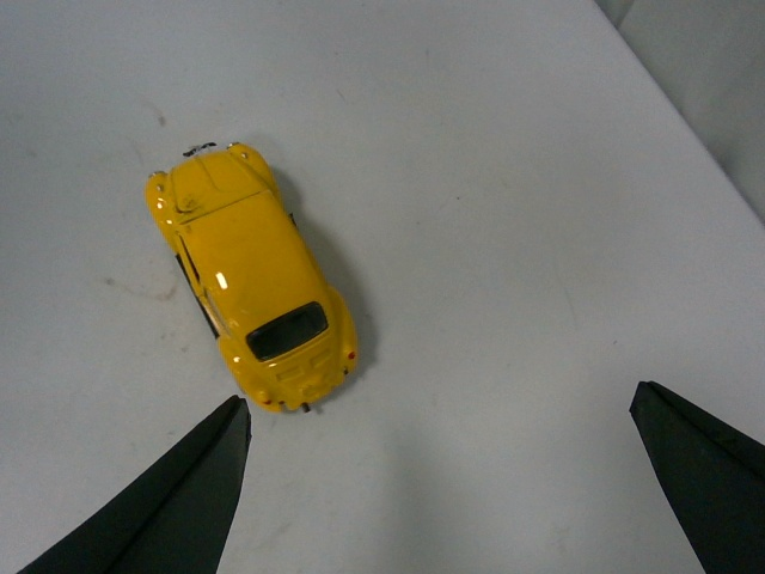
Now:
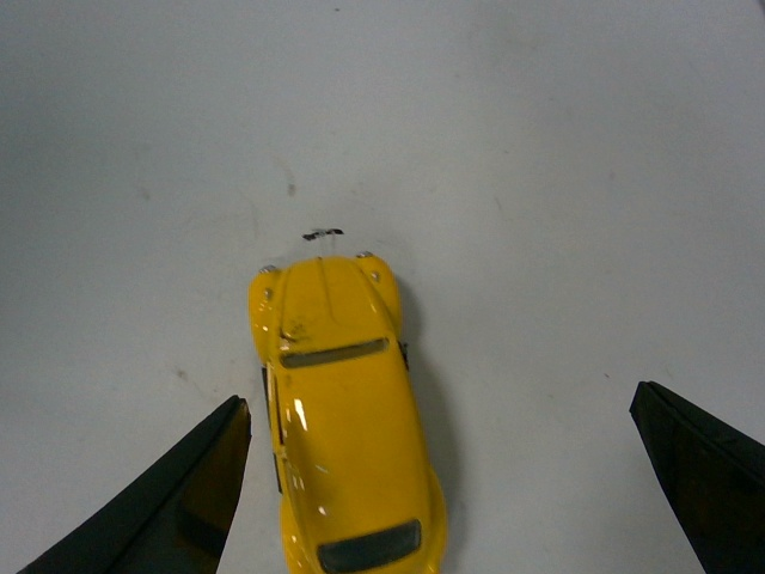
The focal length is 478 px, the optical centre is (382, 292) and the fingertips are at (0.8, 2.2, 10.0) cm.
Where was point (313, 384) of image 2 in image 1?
[209, 225]
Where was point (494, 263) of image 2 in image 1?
[347, 137]
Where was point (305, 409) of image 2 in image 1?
[207, 244]
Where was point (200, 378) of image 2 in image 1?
[126, 280]
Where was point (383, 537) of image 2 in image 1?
[294, 321]
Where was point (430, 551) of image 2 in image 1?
[342, 337]
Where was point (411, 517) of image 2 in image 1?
[312, 300]
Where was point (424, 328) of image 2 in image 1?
[303, 198]
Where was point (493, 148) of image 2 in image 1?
[324, 53]
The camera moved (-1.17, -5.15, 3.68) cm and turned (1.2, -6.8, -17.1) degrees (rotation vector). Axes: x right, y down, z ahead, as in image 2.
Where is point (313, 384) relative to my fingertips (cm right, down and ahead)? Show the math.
In image 1: (209, 225)
Lens distortion: small
Without the rotation = (209, 225) rotated by (-1.2, 6.8, 17.1) degrees = (295, 199)
Shift in y = 199 − 384 = -185 px
Pixels from centre = 199 − 292 = -93 px
Depth = (focal length × move down − pixels from centre × move ahead) ÷ shift = (478 × (-5.15) − (-93) × 3.68) ÷ (-185) = (-2461.7 − (-342.24)) ÷ (-185) = -2119.46 ÷ (-185) = 11.5 cm
Right of the camera = (x − centre x) × depth ÷ focal length = (313 − 382) × 11.5 ÷ 478 = -1.7 cm
Down from the camera = (y − centre y) × depth ÷ focal length = (384 − 292) × 11.5 ÷ 478 = 2.2 cm
Offset = (right, down, depth) − fingertips = (-1.7, 2.2, 11.5) − (0.8, 2.2, 10.0) = (-2.5, 0.0, 1.5) cm
Between the fingers? maybe
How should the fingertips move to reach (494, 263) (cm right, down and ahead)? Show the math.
In image 1: (347, 137)
Lens distortion: small
Without the rotation = (347, 137) rotated by (-1.2, 6.8, 17.1) degrees = (449, 152)
Shift in y = 152 − 263 = -111 px
Pixels from centre = 152 − 292 = -140 px
Depth = (focal length × move down − pixels from centre × move ahead) ÷ shift = (478 × (-5.15) − (-140) × 3.68) ÷ (-111) = (-2461.7 − (-515.2)) ÷ (-111) = -1946.5 ÷ (-111) = 17.5 cm
Right of the camera = (x − centre x) × depth ÷ focal length = (494 − 382) × 17.5 ÷ 478 = 4.1 cm
Down from the camera = (y − centre y) × depth ÷ focal length = (263 − 292) × 17.5 ÷ 478 = -1.1 cm
Offset = (right, down, depth) − fingertips = (4.1, -1.1, 17.5) − (0.8, 2.2, 10.0) = (3.3, -3.3, 7.5) cm
Between the fingers? no
